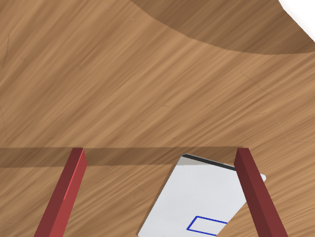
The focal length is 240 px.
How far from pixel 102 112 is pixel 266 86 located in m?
0.077

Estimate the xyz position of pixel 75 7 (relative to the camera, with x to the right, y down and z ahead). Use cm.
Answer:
(-3.1, -4.2, 9.0)

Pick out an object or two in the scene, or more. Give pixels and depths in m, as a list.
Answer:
- card (196, 200): 0.151 m

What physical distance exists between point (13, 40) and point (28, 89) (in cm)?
2.2

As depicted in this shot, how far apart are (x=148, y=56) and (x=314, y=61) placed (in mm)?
71

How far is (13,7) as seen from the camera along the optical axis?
90 mm

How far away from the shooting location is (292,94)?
11.0 cm

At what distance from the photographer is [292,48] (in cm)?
9.8

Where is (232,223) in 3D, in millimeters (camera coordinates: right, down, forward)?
(53, 73, 167)

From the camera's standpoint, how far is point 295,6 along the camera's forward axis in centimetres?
6.8

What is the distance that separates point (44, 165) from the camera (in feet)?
0.445

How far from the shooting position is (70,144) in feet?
0.417

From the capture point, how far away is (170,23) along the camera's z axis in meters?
0.093

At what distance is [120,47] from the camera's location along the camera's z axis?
98 millimetres
